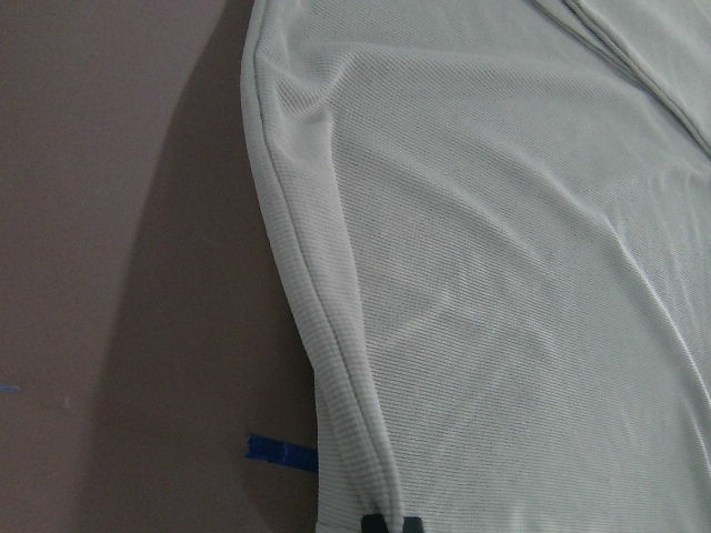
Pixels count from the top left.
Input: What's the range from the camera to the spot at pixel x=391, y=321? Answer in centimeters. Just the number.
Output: 26.7
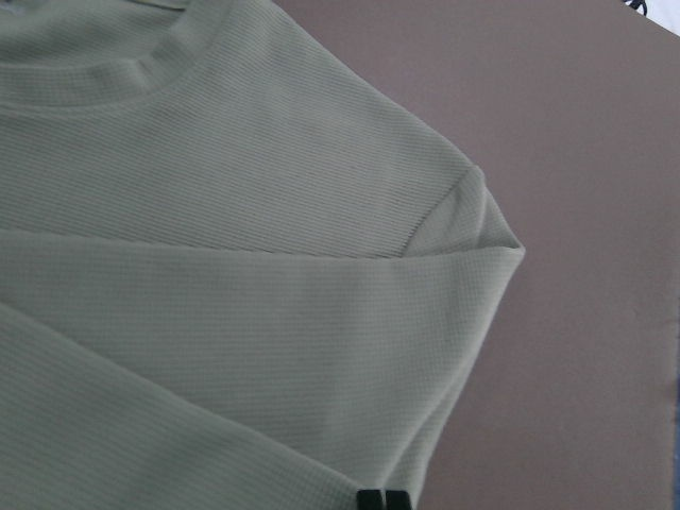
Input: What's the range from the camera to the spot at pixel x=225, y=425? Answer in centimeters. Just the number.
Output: 18.5
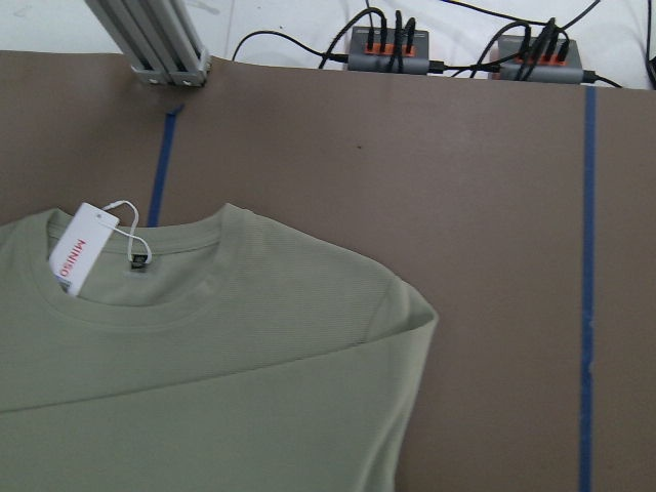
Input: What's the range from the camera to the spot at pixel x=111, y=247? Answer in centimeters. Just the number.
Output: 43.7
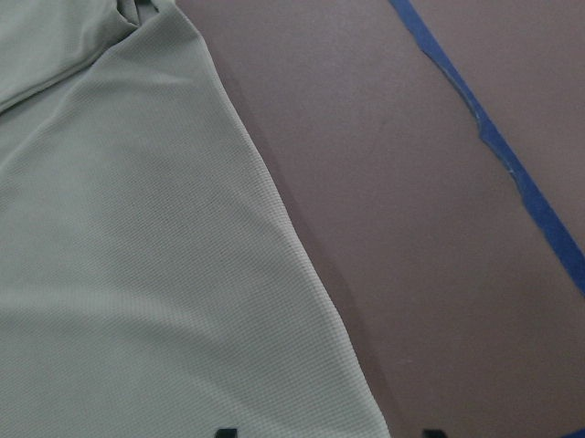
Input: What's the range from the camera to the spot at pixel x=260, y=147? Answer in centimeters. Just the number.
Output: 25.5
